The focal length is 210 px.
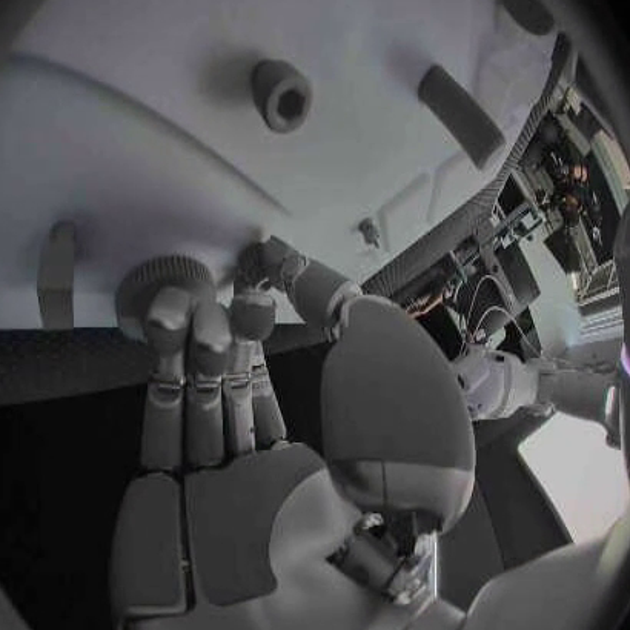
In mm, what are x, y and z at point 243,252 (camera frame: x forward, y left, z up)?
(121, 44, 31)

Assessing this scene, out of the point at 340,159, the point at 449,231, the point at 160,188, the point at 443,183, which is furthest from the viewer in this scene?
the point at 449,231

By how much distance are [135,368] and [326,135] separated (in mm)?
229

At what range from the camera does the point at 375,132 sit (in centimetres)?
8.9

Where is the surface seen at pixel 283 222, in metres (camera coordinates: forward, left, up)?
(0.119, 0.018, 0.045)

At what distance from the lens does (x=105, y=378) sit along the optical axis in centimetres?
13.4

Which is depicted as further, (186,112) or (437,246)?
(437,246)

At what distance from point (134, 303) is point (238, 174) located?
0.233 ft

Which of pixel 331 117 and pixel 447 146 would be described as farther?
pixel 447 146

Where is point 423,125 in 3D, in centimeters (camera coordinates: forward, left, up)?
(9.7, -6.7, 9.0)

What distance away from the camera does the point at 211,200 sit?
7.9 cm

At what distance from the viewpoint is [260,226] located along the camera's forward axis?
0.365 feet

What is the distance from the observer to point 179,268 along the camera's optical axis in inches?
3.44

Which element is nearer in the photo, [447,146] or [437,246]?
[447,146]

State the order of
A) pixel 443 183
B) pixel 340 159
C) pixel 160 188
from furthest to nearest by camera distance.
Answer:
1. pixel 443 183
2. pixel 340 159
3. pixel 160 188

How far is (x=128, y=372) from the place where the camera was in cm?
15.5

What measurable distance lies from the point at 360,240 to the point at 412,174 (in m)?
0.071

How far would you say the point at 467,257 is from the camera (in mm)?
975

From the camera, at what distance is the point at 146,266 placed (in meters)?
0.078

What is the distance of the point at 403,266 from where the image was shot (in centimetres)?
43.0

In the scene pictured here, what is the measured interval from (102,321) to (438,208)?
335 mm

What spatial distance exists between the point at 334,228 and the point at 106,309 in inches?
6.27

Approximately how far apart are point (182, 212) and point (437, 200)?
24.2 centimetres
